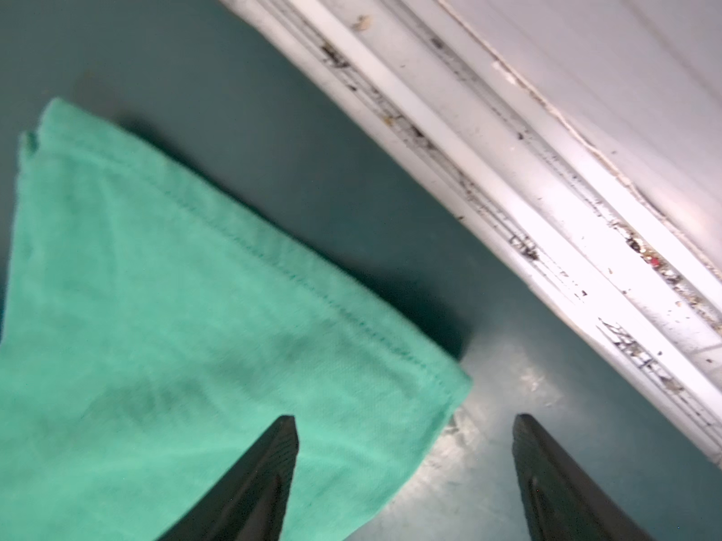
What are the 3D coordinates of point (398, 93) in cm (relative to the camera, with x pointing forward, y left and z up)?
(12.0, -1.6, 6.6)

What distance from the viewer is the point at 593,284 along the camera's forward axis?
0.376 ft

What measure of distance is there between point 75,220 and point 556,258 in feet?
0.69

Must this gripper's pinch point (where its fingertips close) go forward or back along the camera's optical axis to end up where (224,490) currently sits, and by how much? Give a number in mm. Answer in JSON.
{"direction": "back", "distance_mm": 28}

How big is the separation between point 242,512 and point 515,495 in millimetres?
137

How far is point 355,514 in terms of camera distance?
0.16 m

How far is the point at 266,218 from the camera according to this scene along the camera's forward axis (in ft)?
0.47

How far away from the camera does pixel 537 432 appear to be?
83 mm

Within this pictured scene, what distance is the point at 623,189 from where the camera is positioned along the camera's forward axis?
0.345ft

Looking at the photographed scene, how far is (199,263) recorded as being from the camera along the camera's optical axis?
0.15 m

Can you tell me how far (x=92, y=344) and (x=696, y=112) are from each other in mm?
269

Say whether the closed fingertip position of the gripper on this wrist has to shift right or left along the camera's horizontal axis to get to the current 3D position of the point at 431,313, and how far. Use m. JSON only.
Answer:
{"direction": "right", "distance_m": 0.022}

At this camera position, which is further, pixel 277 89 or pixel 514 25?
pixel 277 89

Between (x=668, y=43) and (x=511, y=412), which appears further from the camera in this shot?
(x=511, y=412)

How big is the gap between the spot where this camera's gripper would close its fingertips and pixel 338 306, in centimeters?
6.0

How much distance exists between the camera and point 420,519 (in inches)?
6.30

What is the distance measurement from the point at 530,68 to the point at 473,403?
132 mm

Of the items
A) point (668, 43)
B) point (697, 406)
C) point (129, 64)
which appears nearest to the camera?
point (668, 43)

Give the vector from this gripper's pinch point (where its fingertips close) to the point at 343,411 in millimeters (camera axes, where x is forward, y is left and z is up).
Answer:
(48, 18, -11)

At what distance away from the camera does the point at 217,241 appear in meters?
0.14

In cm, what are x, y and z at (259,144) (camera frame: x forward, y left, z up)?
(13.9, 4.4, 5.2)

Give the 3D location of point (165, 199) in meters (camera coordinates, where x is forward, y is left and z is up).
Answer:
(0.145, 0.087, 0.030)

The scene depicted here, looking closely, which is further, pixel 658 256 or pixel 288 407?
pixel 288 407

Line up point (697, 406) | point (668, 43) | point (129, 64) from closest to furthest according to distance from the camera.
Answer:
point (668, 43) → point (697, 406) → point (129, 64)

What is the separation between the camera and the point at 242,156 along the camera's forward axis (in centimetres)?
14.2

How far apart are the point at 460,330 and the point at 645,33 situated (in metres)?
0.12

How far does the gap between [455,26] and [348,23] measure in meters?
0.04
